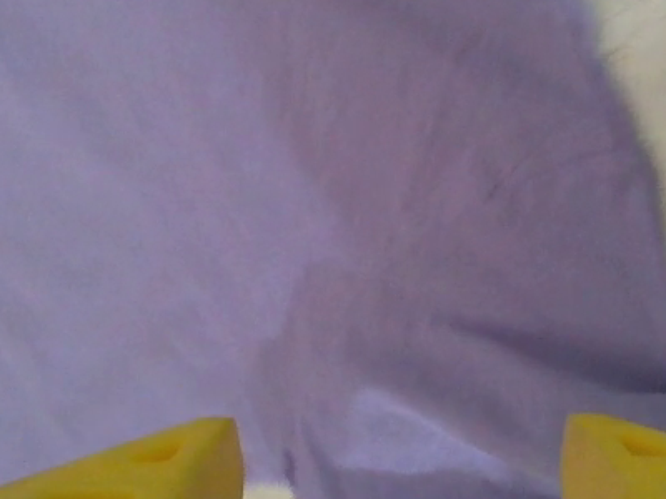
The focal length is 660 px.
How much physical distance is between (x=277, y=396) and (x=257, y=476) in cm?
4.0

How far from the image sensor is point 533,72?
0.714 ft

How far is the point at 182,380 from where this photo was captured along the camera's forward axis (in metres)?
0.325

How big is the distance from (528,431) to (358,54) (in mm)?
156

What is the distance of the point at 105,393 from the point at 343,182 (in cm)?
18.4

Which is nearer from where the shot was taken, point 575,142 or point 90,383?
point 575,142

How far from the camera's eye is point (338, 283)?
0.270 meters

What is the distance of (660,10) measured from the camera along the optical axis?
0.634ft

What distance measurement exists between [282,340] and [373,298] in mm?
50

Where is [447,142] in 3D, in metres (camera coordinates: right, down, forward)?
(0.042, -0.040, 0.238)

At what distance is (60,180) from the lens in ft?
1.184

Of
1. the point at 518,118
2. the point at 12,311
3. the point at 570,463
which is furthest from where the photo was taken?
the point at 12,311

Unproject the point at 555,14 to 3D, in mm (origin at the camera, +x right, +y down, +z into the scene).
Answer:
(75, -80, 211)

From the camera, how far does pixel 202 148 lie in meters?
0.303

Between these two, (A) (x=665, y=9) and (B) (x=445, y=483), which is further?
(B) (x=445, y=483)

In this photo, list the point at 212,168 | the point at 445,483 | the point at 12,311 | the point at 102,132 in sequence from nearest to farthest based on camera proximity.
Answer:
the point at 445,483 → the point at 212,168 → the point at 102,132 → the point at 12,311

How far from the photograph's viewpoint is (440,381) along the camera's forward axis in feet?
0.820

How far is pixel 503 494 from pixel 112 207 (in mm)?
229

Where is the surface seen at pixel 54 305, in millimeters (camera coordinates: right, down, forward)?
(-152, 30, 373)

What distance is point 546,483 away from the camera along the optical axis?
22.0 cm

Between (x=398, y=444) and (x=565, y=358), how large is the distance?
0.255 feet

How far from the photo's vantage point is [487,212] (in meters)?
0.233

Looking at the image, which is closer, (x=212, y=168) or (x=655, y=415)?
(x=655, y=415)
